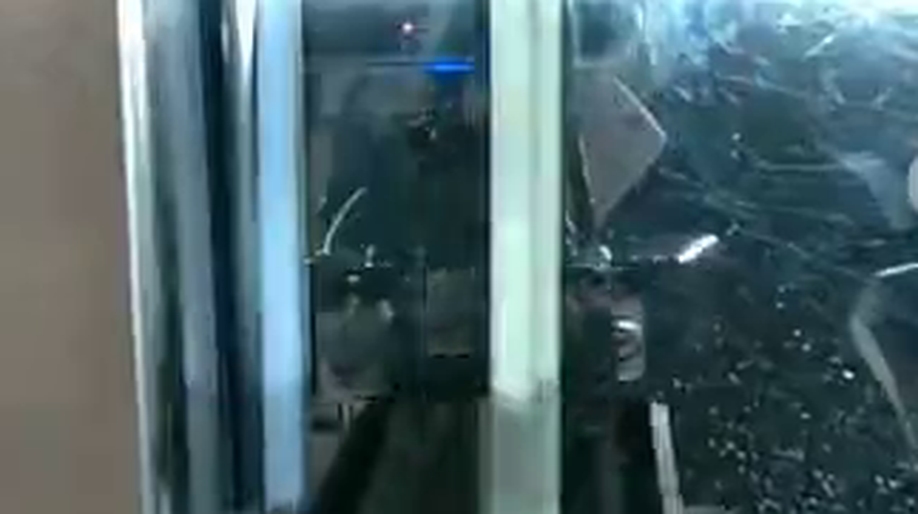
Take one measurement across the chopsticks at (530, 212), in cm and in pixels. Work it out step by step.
True size ≈ 1.1 cm
Opposite edges: (491, 212), (562, 213)
Size in pixels = √((562 − 491)² + (213 − 212)²) = 71 px
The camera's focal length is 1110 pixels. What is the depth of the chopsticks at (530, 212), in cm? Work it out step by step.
Distance from the camera = focal length × true size ÷ size in pixels = 1110 × 1.1 ÷ 71 = 17.2 cm
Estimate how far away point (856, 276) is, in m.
0.180
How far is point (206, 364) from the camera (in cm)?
17.1
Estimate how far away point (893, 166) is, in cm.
18.0
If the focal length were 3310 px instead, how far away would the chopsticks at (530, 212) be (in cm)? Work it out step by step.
Distance from the camera = focal length × true size ÷ size in pixels = 3310 × 1.1 ÷ 71 = 51.3 cm
